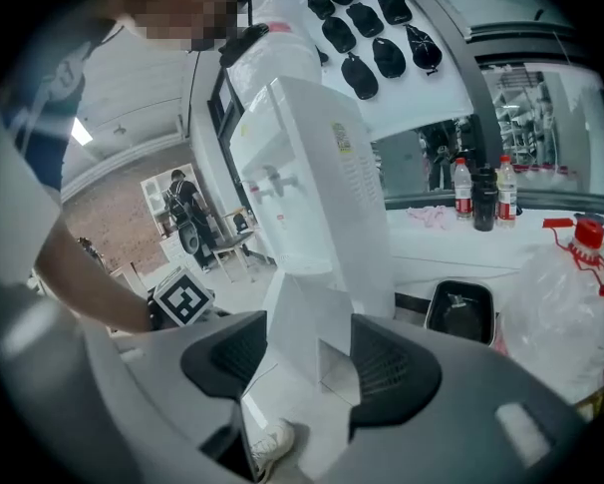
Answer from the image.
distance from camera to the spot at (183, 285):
7.2 inches
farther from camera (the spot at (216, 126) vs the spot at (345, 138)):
the spot at (216, 126)
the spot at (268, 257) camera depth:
64.7 inches
